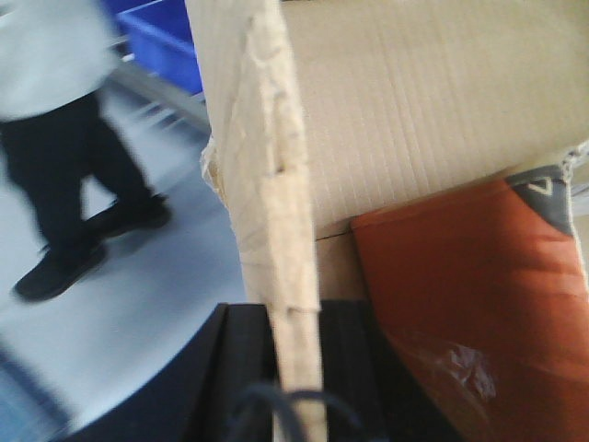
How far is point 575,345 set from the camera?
171mm

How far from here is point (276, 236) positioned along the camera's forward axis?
0.084 m

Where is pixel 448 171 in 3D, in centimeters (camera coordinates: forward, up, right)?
(29.9, 2.0, 10.8)

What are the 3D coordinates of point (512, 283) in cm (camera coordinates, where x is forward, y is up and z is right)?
(18.8, -3.4, 9.4)

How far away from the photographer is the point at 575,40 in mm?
328

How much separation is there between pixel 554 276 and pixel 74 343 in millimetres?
1129

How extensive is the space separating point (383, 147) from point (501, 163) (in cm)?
8.3

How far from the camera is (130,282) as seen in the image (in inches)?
46.57

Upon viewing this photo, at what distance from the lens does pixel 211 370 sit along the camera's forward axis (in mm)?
82

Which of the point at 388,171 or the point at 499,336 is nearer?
the point at 499,336

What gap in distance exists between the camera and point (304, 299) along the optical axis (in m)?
0.085

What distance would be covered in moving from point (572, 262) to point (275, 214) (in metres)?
0.134

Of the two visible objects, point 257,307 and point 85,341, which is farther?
point 85,341

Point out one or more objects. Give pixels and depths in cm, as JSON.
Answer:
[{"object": "brown cardboard box", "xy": [414, 111], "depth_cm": 29.8}]

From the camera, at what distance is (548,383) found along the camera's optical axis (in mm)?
192

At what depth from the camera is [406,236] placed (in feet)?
0.811

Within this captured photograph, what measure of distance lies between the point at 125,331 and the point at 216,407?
1128 mm

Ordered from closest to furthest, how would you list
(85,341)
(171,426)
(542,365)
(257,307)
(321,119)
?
(171,426) < (257,307) < (542,365) < (321,119) < (85,341)
